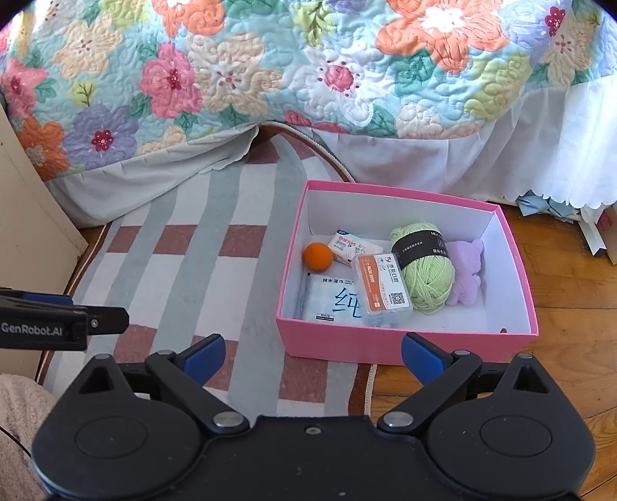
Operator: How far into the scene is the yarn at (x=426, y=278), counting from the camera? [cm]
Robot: 33
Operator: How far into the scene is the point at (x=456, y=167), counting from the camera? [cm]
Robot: 37
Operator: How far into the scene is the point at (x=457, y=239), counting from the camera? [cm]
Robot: 41
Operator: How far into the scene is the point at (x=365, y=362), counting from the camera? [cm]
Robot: 34
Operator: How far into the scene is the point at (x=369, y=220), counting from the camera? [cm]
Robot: 41
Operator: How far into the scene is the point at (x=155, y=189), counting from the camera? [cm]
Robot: 51
